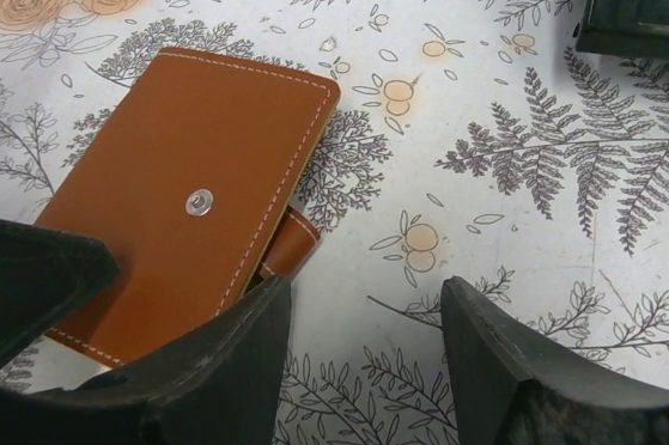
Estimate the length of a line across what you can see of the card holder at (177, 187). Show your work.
Physical span ≈ 10.4 cm
Opposite edges: (88, 355), (290, 70)
Apparent span = √((290 - 88)² + (355 - 70)²) = 349 px
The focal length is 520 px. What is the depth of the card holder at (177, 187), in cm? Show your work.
Depth = focal length · physical span / apparent span = 520 · 10.4 / 349 = 15.5 cm
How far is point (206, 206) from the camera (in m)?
0.15
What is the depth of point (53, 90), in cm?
20.7
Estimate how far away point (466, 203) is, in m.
0.17
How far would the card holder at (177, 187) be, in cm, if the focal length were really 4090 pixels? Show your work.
Depth = focal length · physical span / apparent span = 4090 · 10.4 / 349 = 121.9 cm
